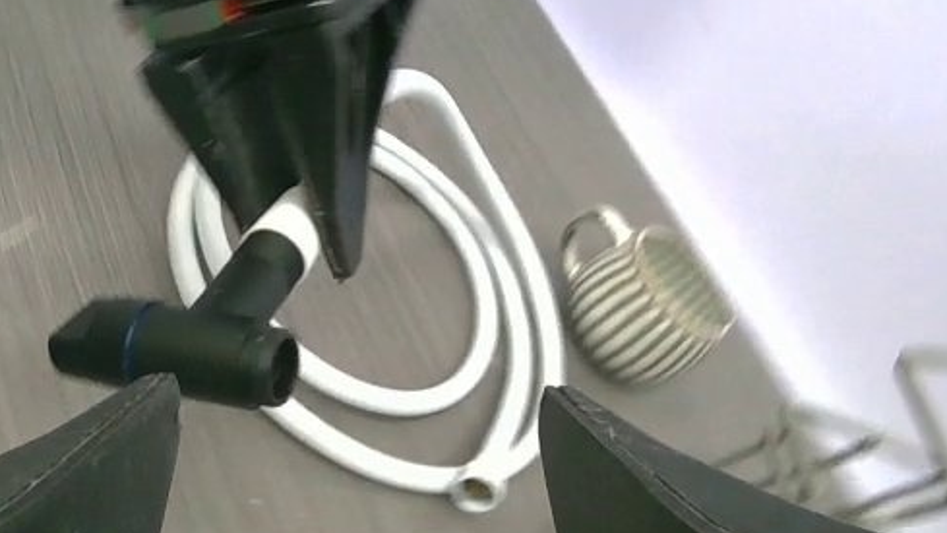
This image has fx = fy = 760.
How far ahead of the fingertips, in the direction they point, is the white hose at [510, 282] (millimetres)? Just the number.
262
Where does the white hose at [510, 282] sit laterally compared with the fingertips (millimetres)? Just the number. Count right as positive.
97
